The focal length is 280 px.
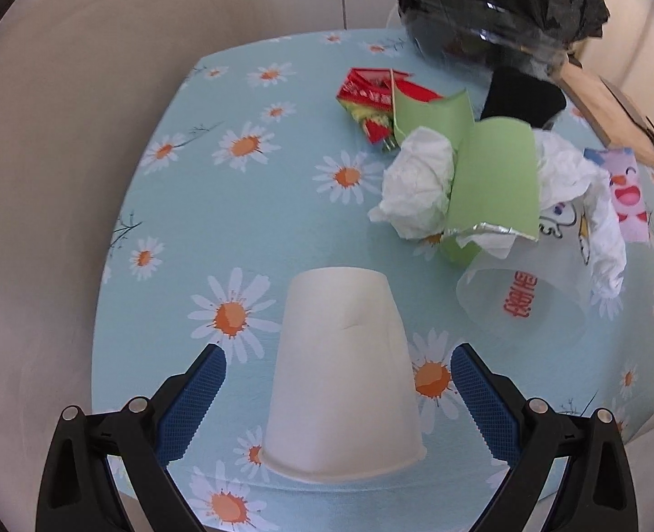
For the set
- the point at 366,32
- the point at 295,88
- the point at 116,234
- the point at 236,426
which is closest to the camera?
the point at 236,426

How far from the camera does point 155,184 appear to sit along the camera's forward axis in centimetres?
23.3

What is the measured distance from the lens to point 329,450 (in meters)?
0.09

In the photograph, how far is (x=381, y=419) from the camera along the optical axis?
98mm

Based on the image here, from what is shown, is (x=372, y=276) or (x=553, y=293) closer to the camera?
(x=372, y=276)

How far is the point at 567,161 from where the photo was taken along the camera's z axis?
10.5 centimetres

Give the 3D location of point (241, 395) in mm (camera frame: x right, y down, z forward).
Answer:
(-54, 81, 156)

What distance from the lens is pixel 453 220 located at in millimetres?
131

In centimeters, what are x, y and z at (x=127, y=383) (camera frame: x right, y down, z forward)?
(-15.8, 9.1, 16.4)

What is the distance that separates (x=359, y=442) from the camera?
91 mm

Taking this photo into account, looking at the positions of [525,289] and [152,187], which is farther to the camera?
[152,187]

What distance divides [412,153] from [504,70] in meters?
0.14

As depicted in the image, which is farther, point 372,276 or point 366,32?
point 366,32

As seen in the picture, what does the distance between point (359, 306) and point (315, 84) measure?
0.26m

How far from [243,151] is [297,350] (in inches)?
7.62

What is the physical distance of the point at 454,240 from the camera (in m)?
0.14

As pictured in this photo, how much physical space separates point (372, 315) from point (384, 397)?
0.04 metres

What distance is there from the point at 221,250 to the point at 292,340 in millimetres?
110

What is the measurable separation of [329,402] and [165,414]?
6.0 cm

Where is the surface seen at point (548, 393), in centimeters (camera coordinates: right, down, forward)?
(15.0, 8.7, 13.1)

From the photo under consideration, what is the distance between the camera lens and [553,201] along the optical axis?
0.340 feet

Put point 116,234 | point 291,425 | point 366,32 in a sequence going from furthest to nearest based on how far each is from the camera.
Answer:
point 366,32, point 116,234, point 291,425

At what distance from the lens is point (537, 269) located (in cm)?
9.6
